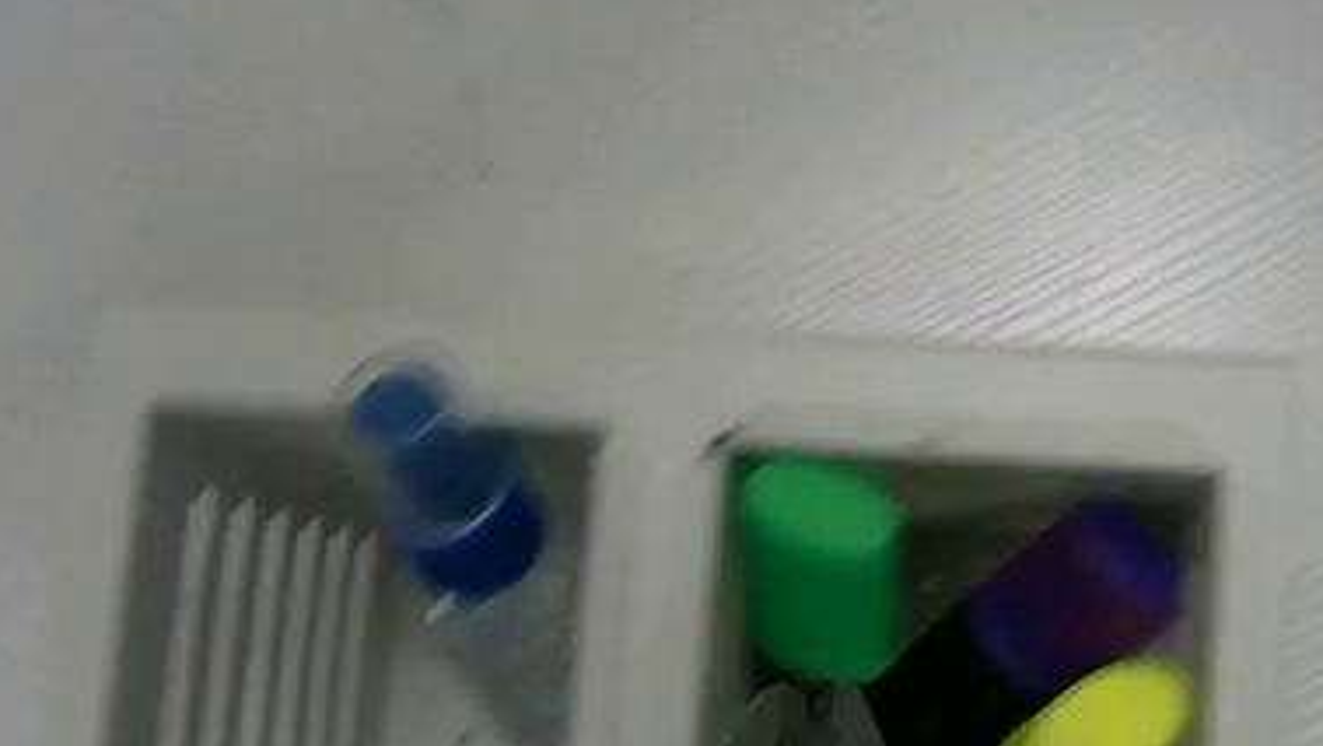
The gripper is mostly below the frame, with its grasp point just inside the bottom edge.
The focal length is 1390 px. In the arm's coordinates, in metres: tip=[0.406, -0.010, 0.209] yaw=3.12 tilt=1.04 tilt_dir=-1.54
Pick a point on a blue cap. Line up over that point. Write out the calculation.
Blue cap: pixel (463, 523)
Going straight down, the gripper lands at: (919, 743)
Error right in the picture ≈ -0.060 m
Error up in the picture ≈ 0.031 m
Picture right, in the arm's axes = (cos(yaw), sin(yaw)) = (cos(3.12), sin(3.12)) = (-1.000, 0.022)
Picture up, in the arm's axes = (-sin(yaw), cos(yaw)) = (-0.022, -1.000)
Move = error right × picture right + error up × picture up = -0.060 × (-1.000, 0.022) + 0.031 × (-0.022, -1.000) = (0.059, -0.032) m
Goal = tip + move = (0.406, -0.010) + (0.059, -0.032) = (0.465, -0.042) m
Length of the move = √(0.059² + (-0.032)²) = 0.067 m
Lined up to begin with (within 0.02 m)? 0.067 ≥ 0.02, so no
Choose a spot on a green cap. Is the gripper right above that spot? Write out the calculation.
Green cap: pixel (824, 527)
Going straight down, the gripper lands at: (919, 743)
Error right in the picture ≈ -0.005 m
Error up in the picture ≈ 0.029 m
Picture right, in the arm's axes = (cos(yaw), sin(yaw)) = (cos(3.12), sin(3.12)) = (-1.000, 0.022)
Picture up, in the arm's axes = (-sin(yaw), cos(yaw)) = (-0.022, -1.000)
Move = error right × picture right + error up × picture up = -0.005 × (-1.000, 0.022) + 0.029 × (-0.022, -1.000) = (0.004, -0.029) m
Goal = tip + move = (0.406, -0.010) + (0.004, -0.029) = (0.410, -0.039) m
Length of the move = √(0.004² + (-0.029)²) = 0.029 m
Lined up (within 0.02 m)? 0.029 ≥ 0.02, so no
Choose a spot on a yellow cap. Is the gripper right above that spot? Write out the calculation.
Yellow cap: pixel (1125, 716)
Going straight down, the gripper lands at: (919, 743)
Error right in the picture ≈ 0.038 m
Error up in the picture ≈ 0.001 m
Picture right, in the arm's axes = (cos(yaw), sin(yaw)) = (cos(3.12), sin(3.12)) = (-1.000, 0.022)
Picture up, in the arm's axes = (-sin(yaw), cos(yaw)) = (-0.022, -1.000)
Move = error right × picture right + error up × picture up = 0.038 × (-1.000, 0.022) + 0.001 × (-0.022, -1.000) = (-0.038, 0.000) m
Goal = tip + move = (0.406, -0.010) + (-0.038, 0.000) = (0.368, -0.010) m
Length of the move = √((-0.038)² + 0.000²) = 0.038 m
Lined up (within 0.02 m)? 0.038 ≥ 0.02, so no
